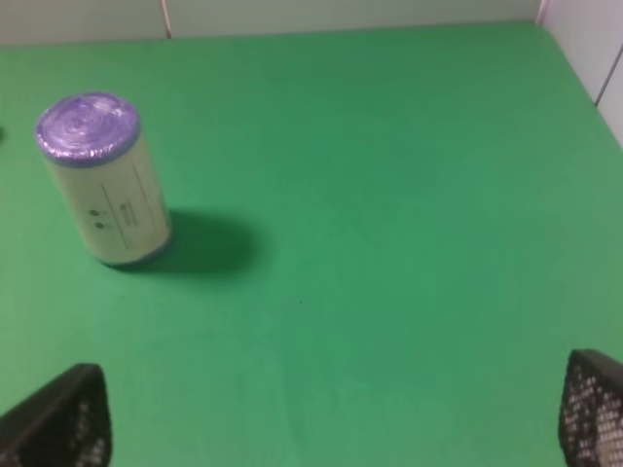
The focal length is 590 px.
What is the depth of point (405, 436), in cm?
36.6
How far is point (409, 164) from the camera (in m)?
0.521
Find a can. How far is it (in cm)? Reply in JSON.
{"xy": [104, 182], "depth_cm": 37.2}
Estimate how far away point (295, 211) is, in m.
0.484
